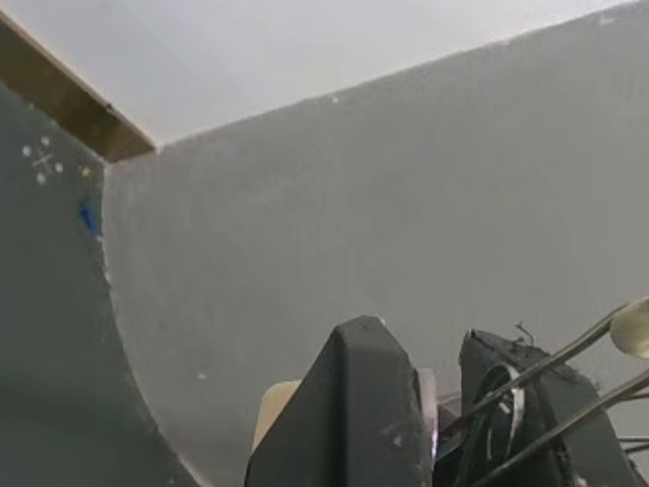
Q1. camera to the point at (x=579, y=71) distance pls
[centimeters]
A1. 73.3 centimeters.

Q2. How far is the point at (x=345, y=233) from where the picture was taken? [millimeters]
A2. 871 millimeters.

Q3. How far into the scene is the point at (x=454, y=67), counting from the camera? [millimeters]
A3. 807 millimeters.

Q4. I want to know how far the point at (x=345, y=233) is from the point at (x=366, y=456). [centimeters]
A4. 80.6 centimeters.

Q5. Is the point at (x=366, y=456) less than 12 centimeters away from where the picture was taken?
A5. Yes.

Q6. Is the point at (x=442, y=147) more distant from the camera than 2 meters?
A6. No.

